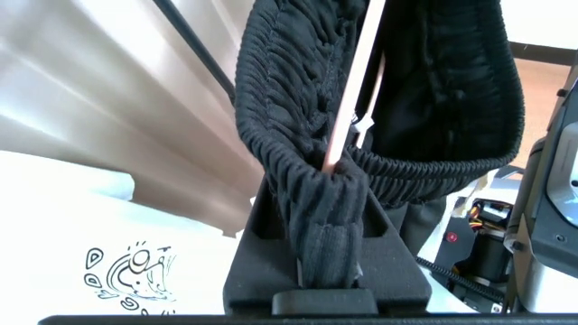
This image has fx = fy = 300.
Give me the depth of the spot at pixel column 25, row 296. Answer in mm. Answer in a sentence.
The camera is separated from the spot at pixel column 25, row 296 by 358 millimetres.

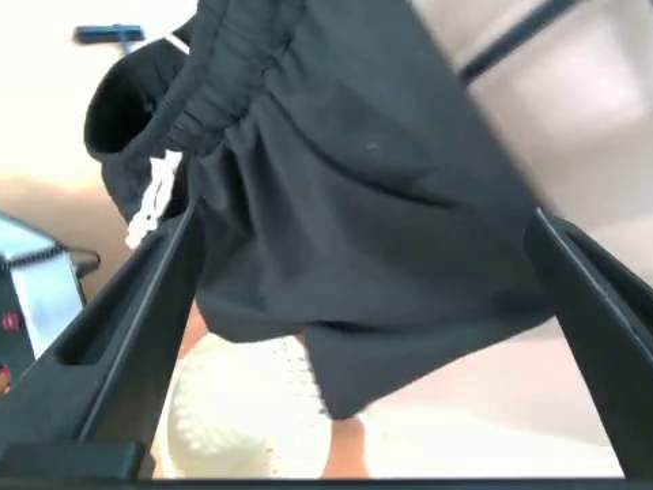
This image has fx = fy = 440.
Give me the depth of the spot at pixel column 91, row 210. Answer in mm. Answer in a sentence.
The camera is separated from the spot at pixel column 91, row 210 by 1186 millimetres.

